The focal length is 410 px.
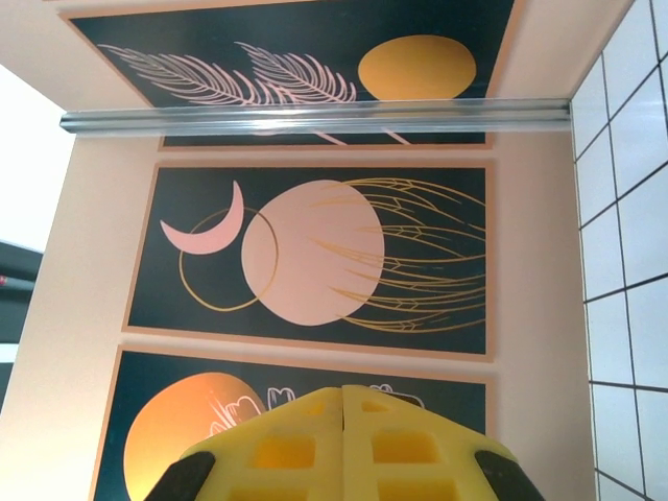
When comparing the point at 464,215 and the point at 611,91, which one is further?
the point at 464,215

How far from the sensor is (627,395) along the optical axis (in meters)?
0.424

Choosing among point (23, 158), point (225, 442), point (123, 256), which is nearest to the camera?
point (225, 442)

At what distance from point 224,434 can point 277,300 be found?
2.088 feet

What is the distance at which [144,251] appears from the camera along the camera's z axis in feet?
2.501

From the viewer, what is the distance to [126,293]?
0.746m

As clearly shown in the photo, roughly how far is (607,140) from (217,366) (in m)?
0.645

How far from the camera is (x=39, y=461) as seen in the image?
0.694 metres

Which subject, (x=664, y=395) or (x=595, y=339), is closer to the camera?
(x=664, y=395)

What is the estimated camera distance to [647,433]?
1.267ft

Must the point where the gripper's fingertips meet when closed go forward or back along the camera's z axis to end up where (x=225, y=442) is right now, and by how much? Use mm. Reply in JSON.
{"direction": "back", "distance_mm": 27}

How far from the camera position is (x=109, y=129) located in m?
0.823

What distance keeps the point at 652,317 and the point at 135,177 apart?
83.4 centimetres

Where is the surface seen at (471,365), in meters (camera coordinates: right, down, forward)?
(0.207, 0.167, 0.618)

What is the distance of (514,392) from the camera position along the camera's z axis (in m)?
0.595

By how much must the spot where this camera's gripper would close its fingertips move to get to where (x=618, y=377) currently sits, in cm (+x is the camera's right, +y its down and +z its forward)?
(30.8, 9.9, 35.1)

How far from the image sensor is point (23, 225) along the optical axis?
1829 mm

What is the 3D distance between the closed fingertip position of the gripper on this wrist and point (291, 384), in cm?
59.7

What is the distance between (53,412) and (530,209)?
0.878 m

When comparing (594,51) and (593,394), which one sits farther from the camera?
(594,51)

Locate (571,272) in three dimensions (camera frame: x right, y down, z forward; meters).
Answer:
(0.361, 0.027, 0.622)

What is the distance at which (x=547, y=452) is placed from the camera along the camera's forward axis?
0.565 meters

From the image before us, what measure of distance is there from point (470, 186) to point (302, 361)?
1.317ft

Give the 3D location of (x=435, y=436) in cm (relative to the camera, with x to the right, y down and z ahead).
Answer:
(1.7, 3.0, 6.8)

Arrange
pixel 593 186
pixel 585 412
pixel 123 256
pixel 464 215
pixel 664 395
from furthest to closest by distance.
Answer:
pixel 123 256 > pixel 464 215 > pixel 585 412 > pixel 593 186 > pixel 664 395

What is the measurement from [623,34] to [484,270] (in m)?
0.344

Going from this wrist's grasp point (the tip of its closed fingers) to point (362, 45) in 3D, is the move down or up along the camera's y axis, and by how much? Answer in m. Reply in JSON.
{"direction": "up", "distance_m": 0.336}
